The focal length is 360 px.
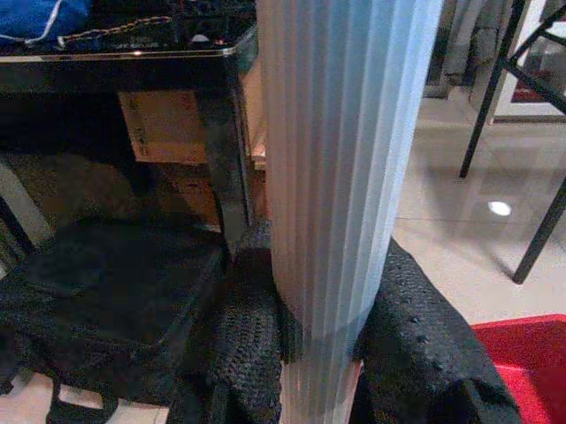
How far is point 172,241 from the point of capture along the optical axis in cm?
91.3

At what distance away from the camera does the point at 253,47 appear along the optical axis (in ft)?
2.536

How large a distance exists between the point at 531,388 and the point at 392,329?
646 millimetres

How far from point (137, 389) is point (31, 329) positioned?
0.253 metres

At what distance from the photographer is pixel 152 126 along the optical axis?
2.705ft

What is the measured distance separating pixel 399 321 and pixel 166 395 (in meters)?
0.864

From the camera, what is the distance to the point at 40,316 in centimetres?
76.2

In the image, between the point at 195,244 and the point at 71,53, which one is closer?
the point at 71,53

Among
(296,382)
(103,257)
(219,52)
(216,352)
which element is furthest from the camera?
(103,257)

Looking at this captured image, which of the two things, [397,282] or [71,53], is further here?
[71,53]

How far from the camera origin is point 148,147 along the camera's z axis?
0.858m

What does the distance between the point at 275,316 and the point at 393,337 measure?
0.021m

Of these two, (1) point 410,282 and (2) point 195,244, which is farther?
(2) point 195,244

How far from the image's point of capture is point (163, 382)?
2.482 feet

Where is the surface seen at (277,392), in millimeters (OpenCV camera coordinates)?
(-1, 34, 66)

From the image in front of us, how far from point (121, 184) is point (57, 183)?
23.4cm

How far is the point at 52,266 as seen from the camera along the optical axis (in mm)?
873

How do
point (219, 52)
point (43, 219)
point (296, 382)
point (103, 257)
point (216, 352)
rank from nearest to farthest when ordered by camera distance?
point (216, 352) → point (296, 382) → point (219, 52) → point (103, 257) → point (43, 219)

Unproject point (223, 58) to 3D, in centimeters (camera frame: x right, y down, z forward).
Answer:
(-10.8, -26.9, 63.6)

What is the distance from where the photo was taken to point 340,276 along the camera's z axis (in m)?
0.060

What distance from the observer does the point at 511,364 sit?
1.836 feet

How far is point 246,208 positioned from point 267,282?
29.70 inches

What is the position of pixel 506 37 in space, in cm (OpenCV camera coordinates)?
(71.1, -55.6, 115.1)
